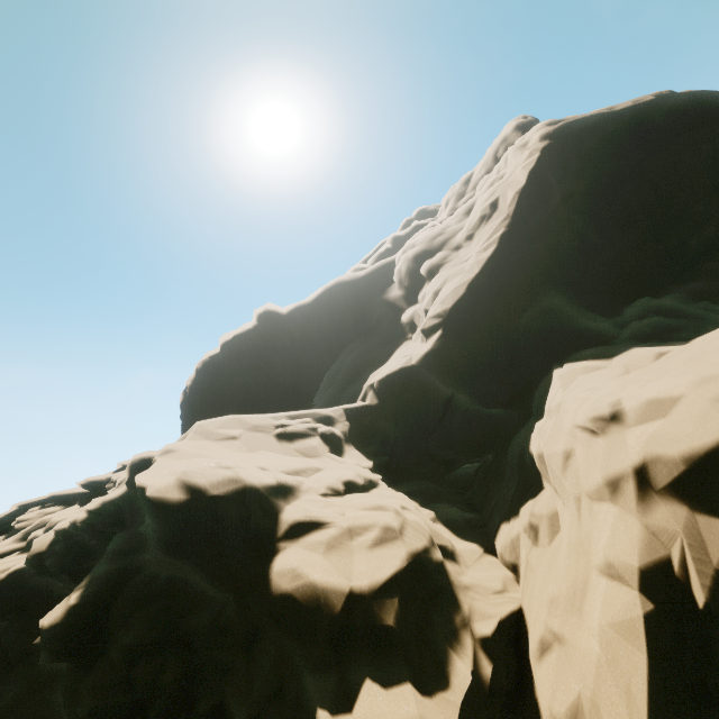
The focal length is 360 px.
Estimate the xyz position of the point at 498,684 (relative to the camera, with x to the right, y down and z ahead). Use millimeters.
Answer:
(2374, 5566, 6152)

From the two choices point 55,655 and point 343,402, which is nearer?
point 55,655

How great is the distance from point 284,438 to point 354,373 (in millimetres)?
10155

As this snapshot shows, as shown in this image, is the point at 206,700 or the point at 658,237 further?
the point at 658,237

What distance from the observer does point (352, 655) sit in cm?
541

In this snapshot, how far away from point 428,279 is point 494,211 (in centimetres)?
503

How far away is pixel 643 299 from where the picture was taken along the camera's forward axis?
43.3 ft

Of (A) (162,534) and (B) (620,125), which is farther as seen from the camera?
(B) (620,125)

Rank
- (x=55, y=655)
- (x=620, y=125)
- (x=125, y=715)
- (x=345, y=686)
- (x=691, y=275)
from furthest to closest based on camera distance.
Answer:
(x=620, y=125) → (x=691, y=275) → (x=55, y=655) → (x=125, y=715) → (x=345, y=686)

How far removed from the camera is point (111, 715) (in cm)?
603

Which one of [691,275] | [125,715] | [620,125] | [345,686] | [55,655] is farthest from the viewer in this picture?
[620,125]

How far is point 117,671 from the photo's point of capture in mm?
6320

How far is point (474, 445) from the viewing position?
13289 mm

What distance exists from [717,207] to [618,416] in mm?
15256

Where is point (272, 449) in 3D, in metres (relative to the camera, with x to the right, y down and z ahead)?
(-2.68, 2.78, 11.05)

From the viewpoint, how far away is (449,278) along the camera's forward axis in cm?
1823

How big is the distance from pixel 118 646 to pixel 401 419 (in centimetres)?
1100

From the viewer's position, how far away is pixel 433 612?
21.7 ft

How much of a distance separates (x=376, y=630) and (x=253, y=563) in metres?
2.35

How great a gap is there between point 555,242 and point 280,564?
17.9 metres

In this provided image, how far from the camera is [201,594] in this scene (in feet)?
23.2

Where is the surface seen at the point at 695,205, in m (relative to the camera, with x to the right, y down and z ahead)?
(14.46, -6.64, 15.45)

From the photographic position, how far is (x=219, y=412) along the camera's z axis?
106 feet
